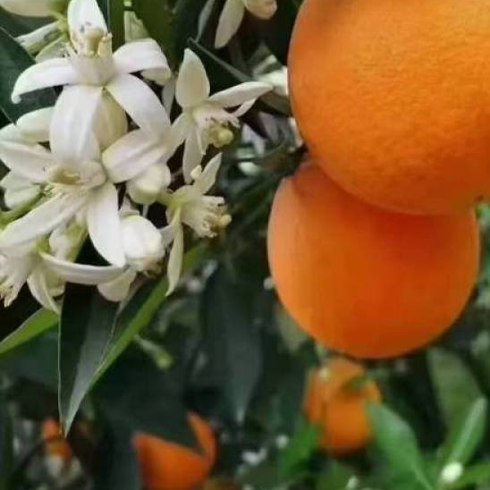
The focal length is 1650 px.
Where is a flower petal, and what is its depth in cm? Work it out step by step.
Location: (105, 224)
Edges: (102, 186), (111, 263)
Size in pixels = sqrt((111 - 102)**2 + (263 - 186)**2) = 78 px
True size ~ 2.0 cm
Distance from the camera = focal length * true size / size in pixels = 1650 * 2.0 / 78 = 42.3 cm
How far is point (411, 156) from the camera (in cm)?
41.1
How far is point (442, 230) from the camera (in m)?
0.478
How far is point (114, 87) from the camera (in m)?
0.416
